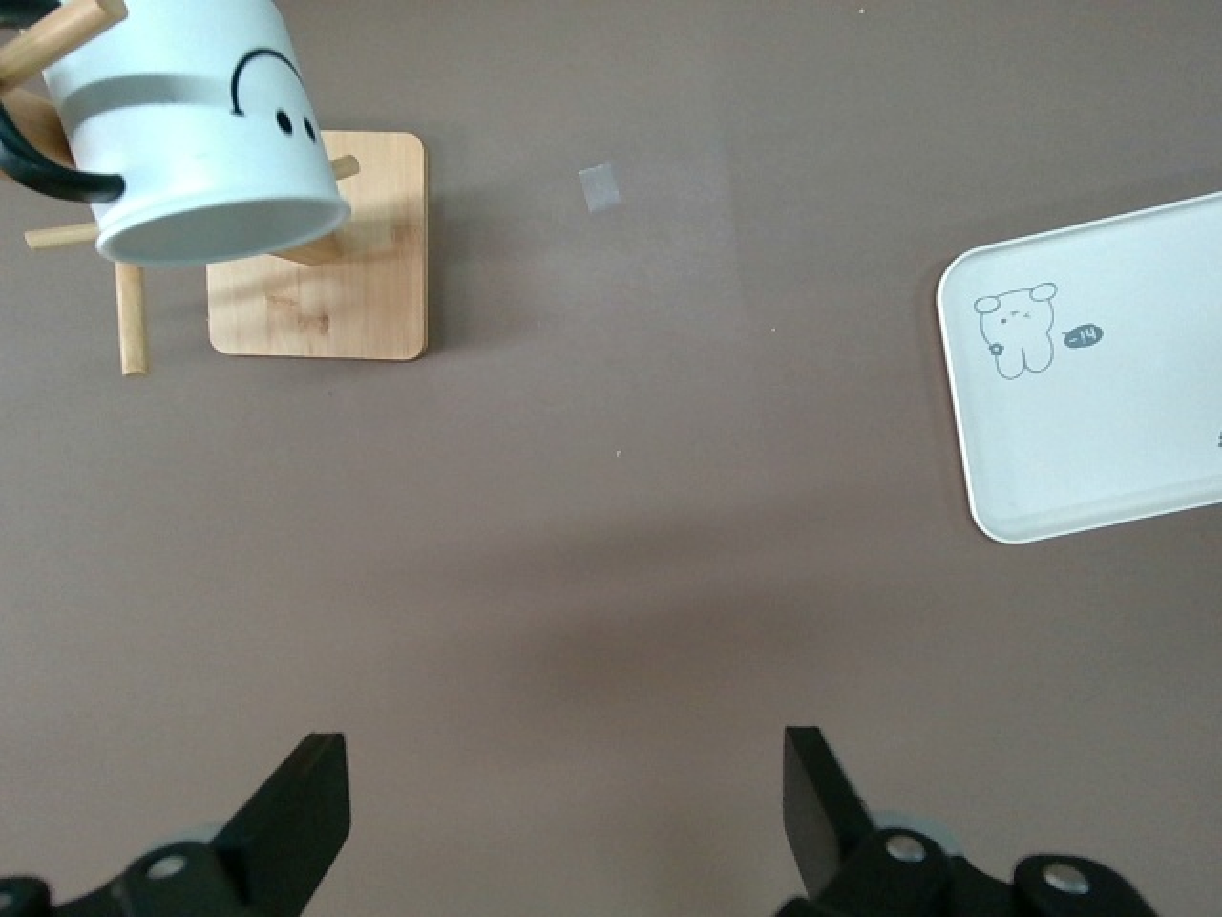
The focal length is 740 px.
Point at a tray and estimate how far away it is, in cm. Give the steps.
Position in the image: (1079, 329)
Endpoints: (1075, 226), (1123, 520)
Size in pixels = √((1123 − 1075)² + (520 − 226)²) = 298 px
True size ≈ 21.6 cm
Depth = focal length × true size ÷ size in pixels = 740 × 21.6 ÷ 298 = 53.6 cm
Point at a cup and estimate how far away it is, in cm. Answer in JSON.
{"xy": [188, 119], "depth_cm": 24.4}
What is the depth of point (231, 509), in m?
0.56
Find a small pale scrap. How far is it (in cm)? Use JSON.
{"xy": [600, 186], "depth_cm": 52.4}
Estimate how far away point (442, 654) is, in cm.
57.3
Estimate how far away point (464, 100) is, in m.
0.52
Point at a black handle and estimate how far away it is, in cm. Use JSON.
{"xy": [90, 191], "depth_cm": 23.6}
